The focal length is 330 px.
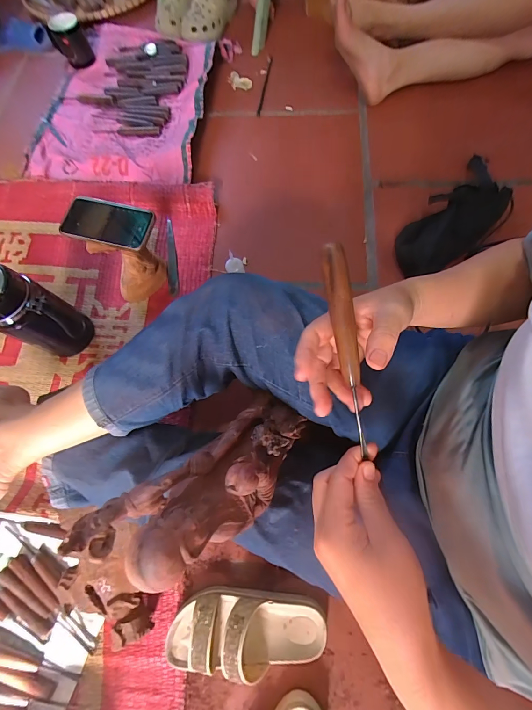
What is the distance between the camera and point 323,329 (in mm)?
265

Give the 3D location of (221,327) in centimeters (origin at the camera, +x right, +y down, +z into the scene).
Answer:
(-5.1, -3.3, 37.7)

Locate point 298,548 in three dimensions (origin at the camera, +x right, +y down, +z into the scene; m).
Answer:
(0.036, 0.213, 0.368)

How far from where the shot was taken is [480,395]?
32.1 cm

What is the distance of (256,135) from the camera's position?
0.82m

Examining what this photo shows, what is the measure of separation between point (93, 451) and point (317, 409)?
0.34 m

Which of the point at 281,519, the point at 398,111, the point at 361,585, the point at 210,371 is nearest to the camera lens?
the point at 361,585

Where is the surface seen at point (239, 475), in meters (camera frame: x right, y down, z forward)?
(-0.024, 0.112, 0.313)

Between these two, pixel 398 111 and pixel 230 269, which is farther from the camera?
pixel 398 111

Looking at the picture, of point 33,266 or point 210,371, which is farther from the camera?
point 33,266

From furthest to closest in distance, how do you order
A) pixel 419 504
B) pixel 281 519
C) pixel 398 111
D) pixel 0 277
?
1. pixel 398 111
2. pixel 0 277
3. pixel 281 519
4. pixel 419 504

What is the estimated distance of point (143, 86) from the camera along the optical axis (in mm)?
867

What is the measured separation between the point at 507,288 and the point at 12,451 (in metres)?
0.62

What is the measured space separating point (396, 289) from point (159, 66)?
1032 mm

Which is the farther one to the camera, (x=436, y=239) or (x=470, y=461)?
(x=436, y=239)

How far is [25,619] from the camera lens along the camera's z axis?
0.53m

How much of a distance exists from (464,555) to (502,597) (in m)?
0.04

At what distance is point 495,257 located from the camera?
1.115 ft

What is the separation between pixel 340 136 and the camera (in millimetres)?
810

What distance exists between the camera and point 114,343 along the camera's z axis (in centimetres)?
67.5

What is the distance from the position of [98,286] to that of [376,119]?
0.80 meters

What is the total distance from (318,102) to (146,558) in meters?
1.06

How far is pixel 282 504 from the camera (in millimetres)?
380
